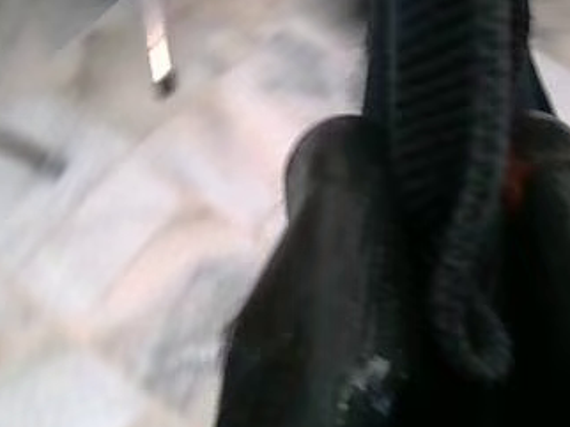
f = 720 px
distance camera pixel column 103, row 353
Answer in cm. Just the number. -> 90.7
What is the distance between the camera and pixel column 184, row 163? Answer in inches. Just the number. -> 42.1
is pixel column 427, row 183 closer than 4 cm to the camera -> No.
